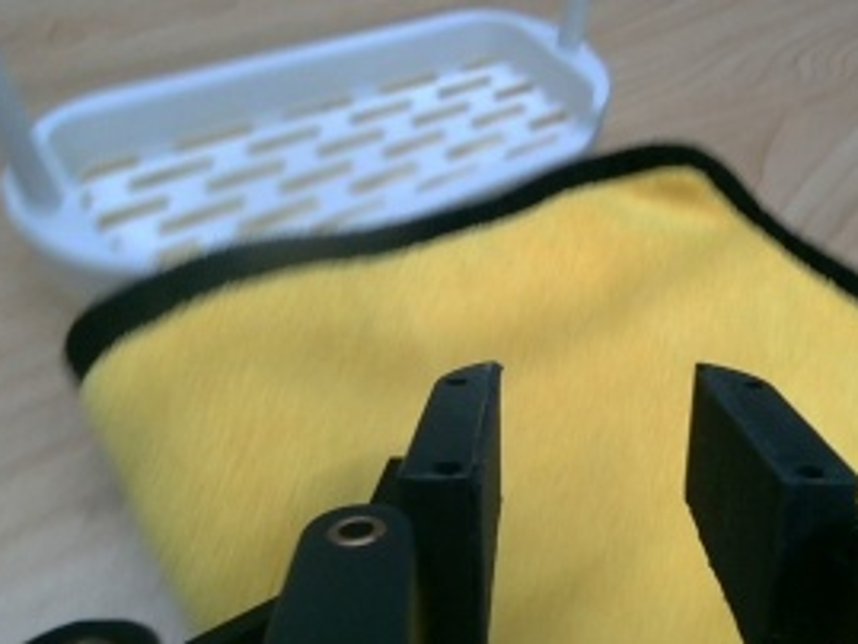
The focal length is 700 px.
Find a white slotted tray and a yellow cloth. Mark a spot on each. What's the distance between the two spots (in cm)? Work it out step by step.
White slotted tray: at (342, 135), depth ≈ 20.1 cm
Yellow cloth: at (610, 278), depth ≈ 18.8 cm
Gap across the image ≈ 8.8 cm
Depth gap = 20.1 - 18.8 = 1.3 cm
Straight-line distance = √(gap across the image² + depth gap²) = √(8.8² + 1.3²) = 8.9 cm
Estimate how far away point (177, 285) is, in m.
0.143
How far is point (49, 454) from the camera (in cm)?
14.5
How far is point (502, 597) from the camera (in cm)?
13.3
